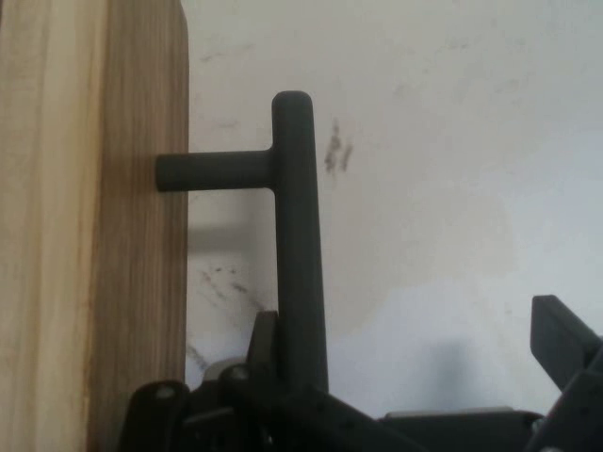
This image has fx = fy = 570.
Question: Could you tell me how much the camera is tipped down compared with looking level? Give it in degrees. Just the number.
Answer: 74

